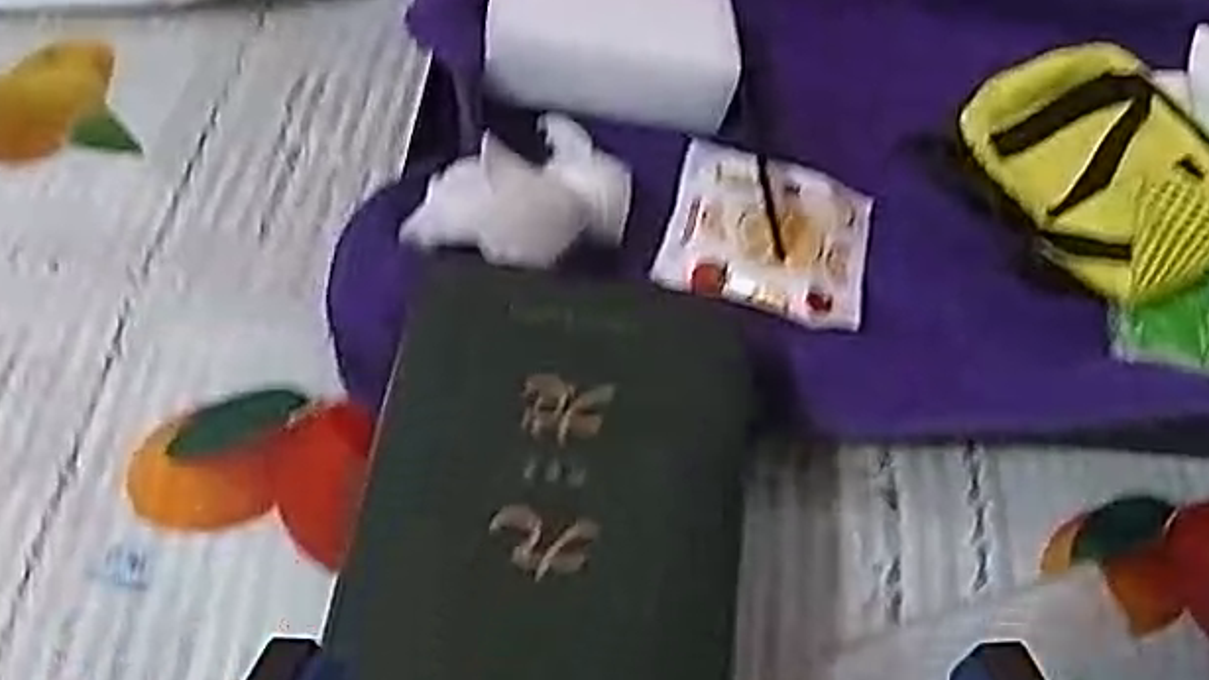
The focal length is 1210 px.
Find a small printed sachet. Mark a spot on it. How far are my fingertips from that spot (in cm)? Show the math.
Where the fingertips would meet: at (645, 669), depth ≈ 13.1 cm
Small printed sachet: at (767, 240), depth ≈ 36.4 cm
Forward = object depth − fingertip depth = 36.4 − 13.1 = 23.3 cm
Right of the fingertips ≈ 3.7 cm
Down from the fingertips ≈ -6.9 cm
Straight-line distance = √(forward² + right² + down²) = √(23.3² + 3.7² + (-6.9)²) = 24.6 cm
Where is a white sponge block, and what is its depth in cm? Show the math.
Location: (610, 24)
Opposite edges: (485, 19), (742, 65)
Size in pixels = √((742 − 485)² + (65 − 19)²) = 261 px
Actual size ≈ 8.3 cm
Distance = focal length × actual size / size in pixels = 1210 × 8.3 / 261 = 38.5 cm
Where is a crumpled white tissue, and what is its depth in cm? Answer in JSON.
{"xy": [512, 201], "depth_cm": 30.9}
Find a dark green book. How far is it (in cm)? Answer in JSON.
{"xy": [561, 545], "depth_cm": 23.3}
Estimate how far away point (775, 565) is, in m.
0.306
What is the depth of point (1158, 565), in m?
0.317
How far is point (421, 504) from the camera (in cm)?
23.6
